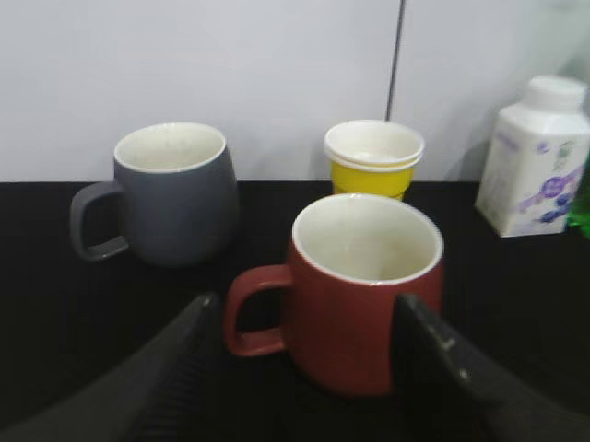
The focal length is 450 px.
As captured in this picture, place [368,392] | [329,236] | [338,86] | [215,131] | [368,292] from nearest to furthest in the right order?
[368,292], [368,392], [329,236], [215,131], [338,86]

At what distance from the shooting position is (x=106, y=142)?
0.421 meters

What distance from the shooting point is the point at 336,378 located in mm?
228

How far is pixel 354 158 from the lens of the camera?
1.017 ft

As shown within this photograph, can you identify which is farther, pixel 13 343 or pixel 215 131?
pixel 215 131

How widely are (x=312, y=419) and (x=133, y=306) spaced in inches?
5.48

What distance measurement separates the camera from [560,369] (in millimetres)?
261

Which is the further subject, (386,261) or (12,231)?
(12,231)

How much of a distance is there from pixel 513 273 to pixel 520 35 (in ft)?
0.649

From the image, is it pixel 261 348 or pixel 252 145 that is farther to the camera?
pixel 252 145

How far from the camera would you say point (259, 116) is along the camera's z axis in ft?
1.332

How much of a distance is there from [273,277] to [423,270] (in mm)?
73

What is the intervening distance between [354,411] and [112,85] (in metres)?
0.323

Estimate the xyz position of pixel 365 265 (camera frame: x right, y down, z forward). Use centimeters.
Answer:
(4.2, 3.5, 26.9)

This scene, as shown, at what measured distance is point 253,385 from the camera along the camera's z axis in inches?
9.79

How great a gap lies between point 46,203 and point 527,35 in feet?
1.427

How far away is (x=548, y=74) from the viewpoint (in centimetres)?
39.7

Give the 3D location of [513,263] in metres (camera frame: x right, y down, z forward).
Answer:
(0.163, 0.043, 0.341)

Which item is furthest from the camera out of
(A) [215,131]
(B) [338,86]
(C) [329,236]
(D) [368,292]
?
(B) [338,86]

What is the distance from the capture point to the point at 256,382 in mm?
250

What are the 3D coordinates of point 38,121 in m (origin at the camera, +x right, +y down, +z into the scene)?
(-0.229, -0.076, 0.408)

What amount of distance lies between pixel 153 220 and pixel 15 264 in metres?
0.115

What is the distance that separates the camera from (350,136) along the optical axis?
0.358m
